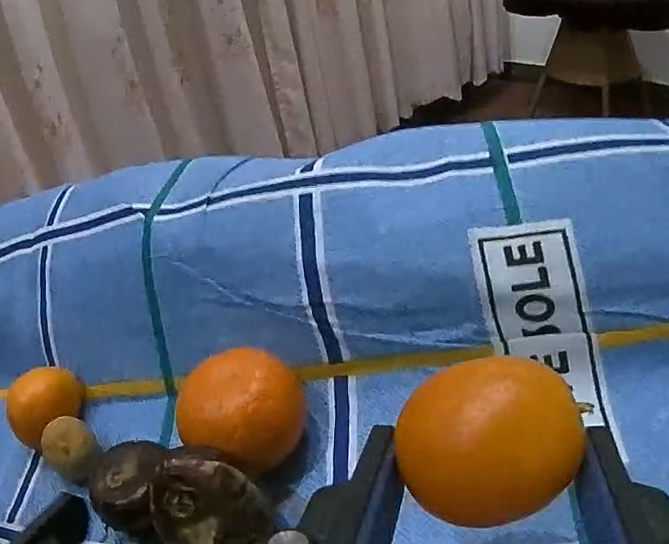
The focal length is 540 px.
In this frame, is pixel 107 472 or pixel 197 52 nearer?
pixel 107 472

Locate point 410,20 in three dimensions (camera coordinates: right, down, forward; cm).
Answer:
(22.2, -88.7, 176.0)

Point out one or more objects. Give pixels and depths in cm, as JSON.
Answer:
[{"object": "round orange fruit", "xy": [491, 442], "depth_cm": 9.4}]

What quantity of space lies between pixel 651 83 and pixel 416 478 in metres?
2.394

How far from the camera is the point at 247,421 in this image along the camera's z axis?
172 mm

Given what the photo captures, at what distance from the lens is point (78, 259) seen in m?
0.247

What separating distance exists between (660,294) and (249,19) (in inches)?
50.82

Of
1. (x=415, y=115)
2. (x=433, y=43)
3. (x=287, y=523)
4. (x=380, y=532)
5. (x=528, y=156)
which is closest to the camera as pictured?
(x=380, y=532)

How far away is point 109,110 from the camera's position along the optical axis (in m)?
1.117

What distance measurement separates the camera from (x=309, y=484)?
0.177m

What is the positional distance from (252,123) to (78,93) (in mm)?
460

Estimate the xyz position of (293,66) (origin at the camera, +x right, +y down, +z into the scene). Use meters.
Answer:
(-0.131, -0.541, 1.378)

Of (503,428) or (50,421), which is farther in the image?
(50,421)

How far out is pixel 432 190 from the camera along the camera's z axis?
20.1 cm

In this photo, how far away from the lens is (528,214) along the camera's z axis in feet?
0.607

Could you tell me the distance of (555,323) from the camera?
17.7 centimetres

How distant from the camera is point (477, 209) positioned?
192 mm

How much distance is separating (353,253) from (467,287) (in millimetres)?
44
